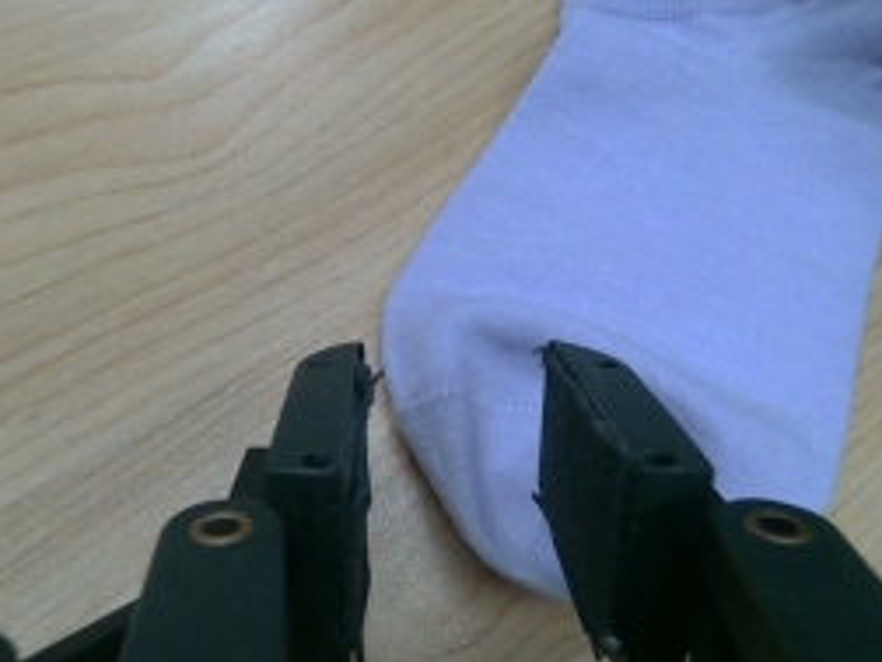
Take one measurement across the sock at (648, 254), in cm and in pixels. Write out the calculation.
Physical size ≈ 8.1 cm
Endpoints: (461, 192), (863, 326)
Apparent size = √((863 − 461)² + (326 − 192)²) = 424 px
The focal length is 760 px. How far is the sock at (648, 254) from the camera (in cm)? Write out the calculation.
Depth = focal length × physical size ÷ apparent size = 760 × 8.1 ÷ 424 = 14.5 cm
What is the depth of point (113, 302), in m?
0.135
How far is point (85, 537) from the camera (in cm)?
11.5
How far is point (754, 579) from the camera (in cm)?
6.2
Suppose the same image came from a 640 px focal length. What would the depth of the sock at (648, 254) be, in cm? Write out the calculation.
Depth = focal length × physical size ÷ apparent size = 640 × 8.1 ÷ 424 = 12.2 cm
